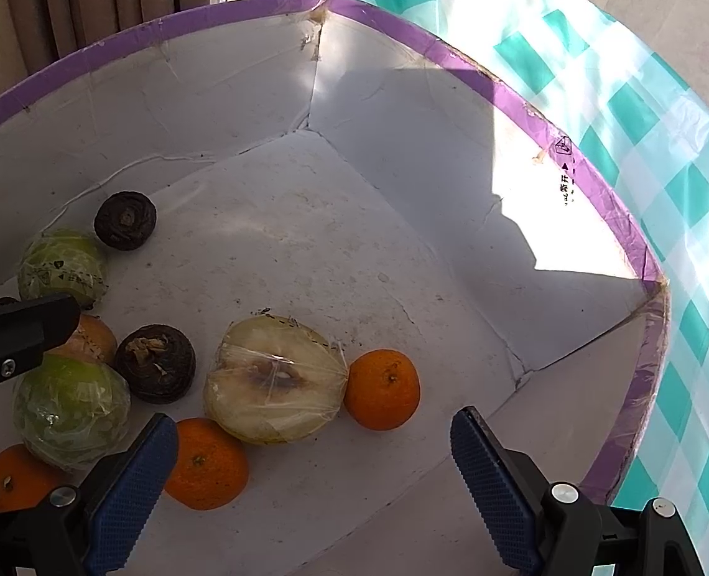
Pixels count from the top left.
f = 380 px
Comparing the wrapped cut fruit at [276, 380] and the tangerine at [208, 464], the more distant object is the wrapped cut fruit.
Between the surface at [511, 173] and the surface at [359, 182], the one that comes first in depth is the surface at [511, 173].
Of the surface at [50, 486] and the white box at [441, 109], the one farther from the camera is the white box at [441, 109].
The depth at the surface at [589, 38] is 31.5 centimetres.
From the viewpoint of this photo, the surface at [431, 430] is 19.2 centimetres away.
As far as I can tell, the surface at [112, 476] is 6.8 centimetres from the camera.
The range from the camera to the surface at [112, 50] is 14.1 centimetres.
